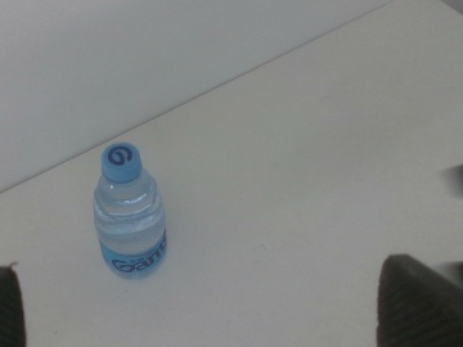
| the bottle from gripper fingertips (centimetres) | 37 |
